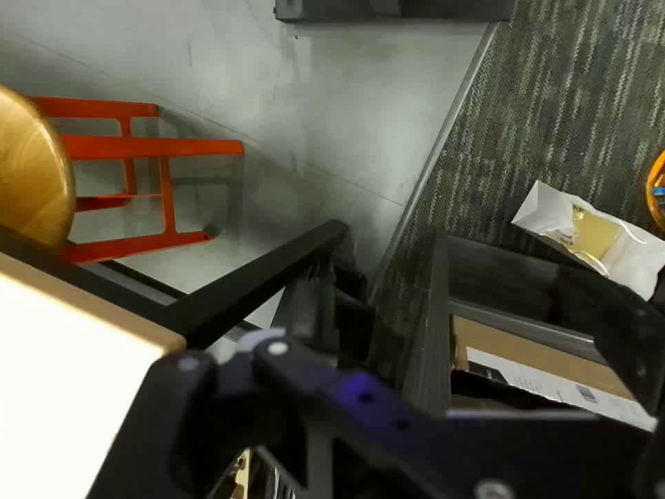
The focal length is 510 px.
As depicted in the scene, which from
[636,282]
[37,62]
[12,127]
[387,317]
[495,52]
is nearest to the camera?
[12,127]

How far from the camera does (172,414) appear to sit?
0.094 m

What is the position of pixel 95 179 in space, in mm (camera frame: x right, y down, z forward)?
(-690, -206, 1544)

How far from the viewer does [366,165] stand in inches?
56.05

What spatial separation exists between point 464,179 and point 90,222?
3.648ft

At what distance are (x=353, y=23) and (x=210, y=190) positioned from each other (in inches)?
24.78

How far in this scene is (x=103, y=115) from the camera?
1294mm

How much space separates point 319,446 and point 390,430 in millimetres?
20

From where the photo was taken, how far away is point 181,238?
1.386 metres

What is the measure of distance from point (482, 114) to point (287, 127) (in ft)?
1.786

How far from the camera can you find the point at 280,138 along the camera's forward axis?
4.825 ft

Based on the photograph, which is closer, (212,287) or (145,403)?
(145,403)

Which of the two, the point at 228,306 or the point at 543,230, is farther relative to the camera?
the point at 543,230

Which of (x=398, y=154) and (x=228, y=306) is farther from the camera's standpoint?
(x=398, y=154)

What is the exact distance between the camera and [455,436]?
0.078 meters

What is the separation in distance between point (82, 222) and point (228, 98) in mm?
585

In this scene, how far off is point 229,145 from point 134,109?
0.891ft

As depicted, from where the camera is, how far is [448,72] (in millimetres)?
1335

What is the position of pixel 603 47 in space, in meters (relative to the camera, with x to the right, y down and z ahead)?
(0.695, -0.518, 1.255)

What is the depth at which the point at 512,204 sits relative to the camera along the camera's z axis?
4.411 feet

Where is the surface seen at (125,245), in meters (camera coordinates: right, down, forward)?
(-0.469, -0.009, 1.196)

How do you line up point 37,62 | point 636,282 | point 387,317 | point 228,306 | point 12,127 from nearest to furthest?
point 228,306, point 12,127, point 636,282, point 387,317, point 37,62

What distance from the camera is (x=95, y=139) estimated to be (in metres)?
0.949
